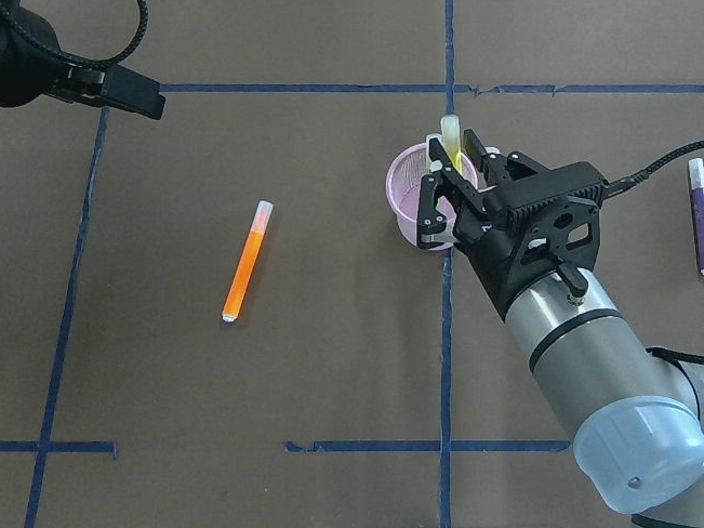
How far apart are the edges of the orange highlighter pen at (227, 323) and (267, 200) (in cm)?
13.8
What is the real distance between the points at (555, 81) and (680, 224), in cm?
22.1
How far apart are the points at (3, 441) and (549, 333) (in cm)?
59.3
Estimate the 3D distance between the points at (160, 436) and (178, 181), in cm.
27.4
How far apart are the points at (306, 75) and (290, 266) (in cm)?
23.4
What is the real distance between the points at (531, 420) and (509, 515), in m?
0.091
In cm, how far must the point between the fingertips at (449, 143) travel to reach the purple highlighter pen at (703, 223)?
32.7
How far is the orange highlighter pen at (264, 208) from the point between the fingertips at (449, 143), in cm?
26.9
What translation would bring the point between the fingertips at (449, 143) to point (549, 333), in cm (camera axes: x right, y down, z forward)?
7.1, 13.6, -17.2
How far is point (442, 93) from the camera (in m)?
0.894
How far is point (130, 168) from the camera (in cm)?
85.7
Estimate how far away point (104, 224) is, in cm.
83.0
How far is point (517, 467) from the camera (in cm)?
74.8
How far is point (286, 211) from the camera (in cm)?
84.3
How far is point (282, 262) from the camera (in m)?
0.823
